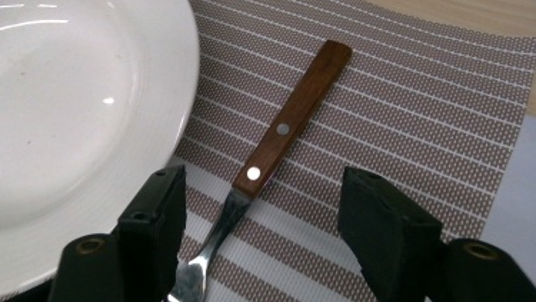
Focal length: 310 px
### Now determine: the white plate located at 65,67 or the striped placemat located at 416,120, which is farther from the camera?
white plate

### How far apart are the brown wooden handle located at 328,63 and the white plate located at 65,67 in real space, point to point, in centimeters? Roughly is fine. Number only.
16

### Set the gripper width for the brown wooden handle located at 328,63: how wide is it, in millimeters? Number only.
15

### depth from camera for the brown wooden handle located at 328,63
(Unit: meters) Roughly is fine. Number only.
0.17

